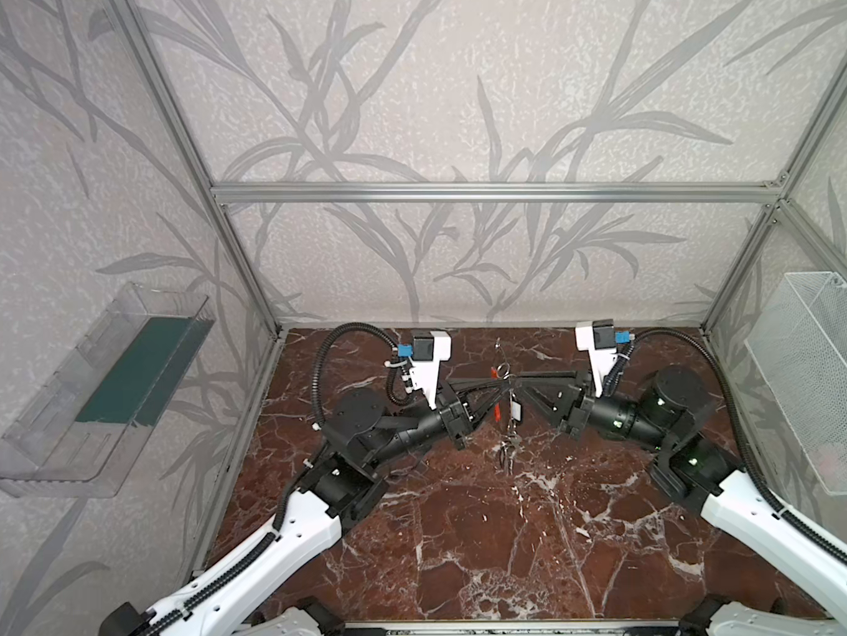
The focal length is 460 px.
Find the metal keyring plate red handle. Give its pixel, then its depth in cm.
(504, 375), 61.2 cm
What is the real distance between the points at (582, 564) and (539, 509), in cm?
12.6
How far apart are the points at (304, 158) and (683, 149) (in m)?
0.772
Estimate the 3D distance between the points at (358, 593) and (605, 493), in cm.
51.4
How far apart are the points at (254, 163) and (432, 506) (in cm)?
78.8
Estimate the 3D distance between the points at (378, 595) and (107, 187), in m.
0.806
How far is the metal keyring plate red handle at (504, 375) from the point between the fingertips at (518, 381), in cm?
2.5
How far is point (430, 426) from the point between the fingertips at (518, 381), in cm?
13.8
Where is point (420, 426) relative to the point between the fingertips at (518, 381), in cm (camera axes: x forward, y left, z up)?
-5.7, 12.8, -5.4
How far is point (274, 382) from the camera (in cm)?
113.2
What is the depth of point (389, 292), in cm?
120.4
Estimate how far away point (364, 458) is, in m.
0.526
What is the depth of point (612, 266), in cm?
115.7
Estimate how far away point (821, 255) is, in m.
0.855
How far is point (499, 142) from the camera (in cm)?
91.6
